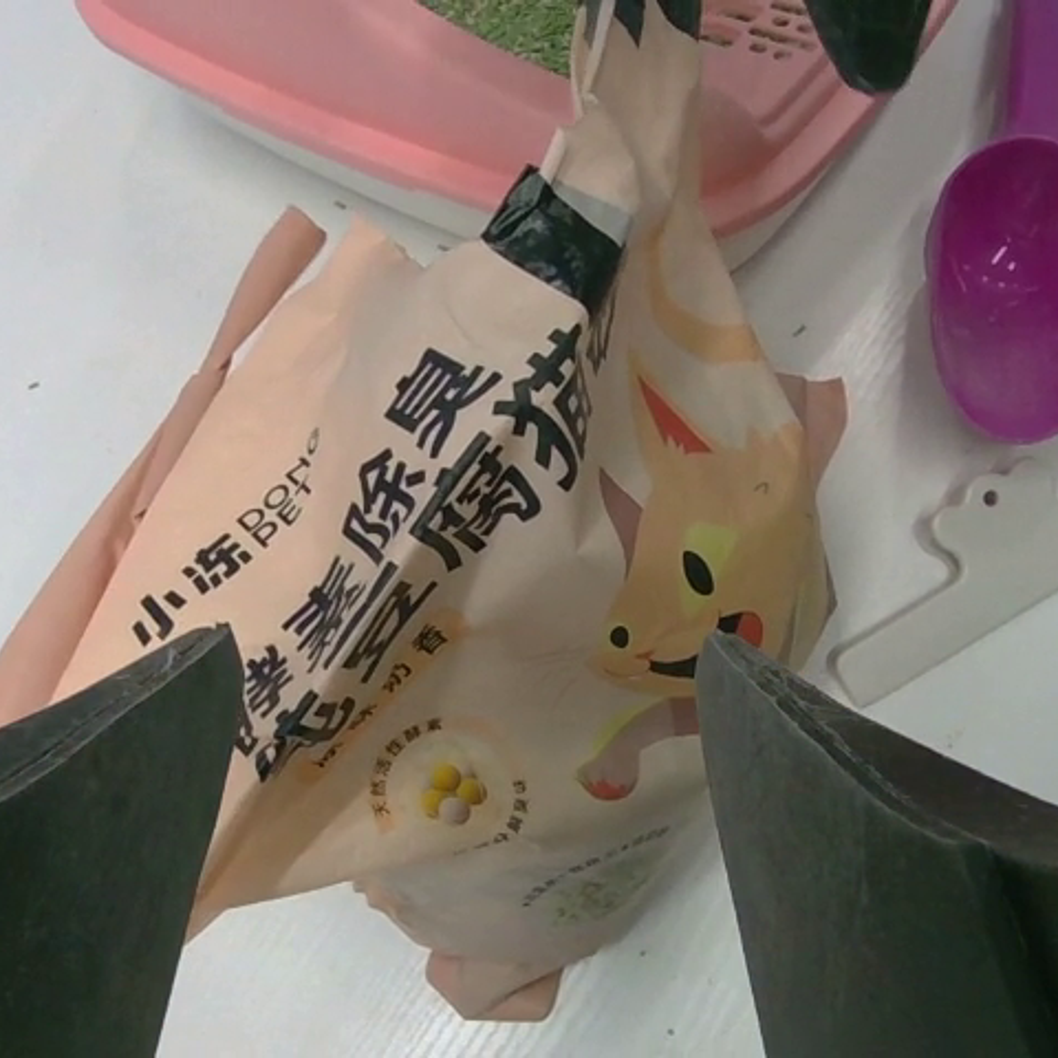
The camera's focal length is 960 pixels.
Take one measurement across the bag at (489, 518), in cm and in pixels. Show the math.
Actual size ≈ 22.0 cm
Endpoints: (238, 905), (697, 199)
Size in pixels = √((697 − 238)² + (905 − 199)²) = 842 px
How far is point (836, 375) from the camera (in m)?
0.37
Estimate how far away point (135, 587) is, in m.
0.23
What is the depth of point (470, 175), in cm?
33.7
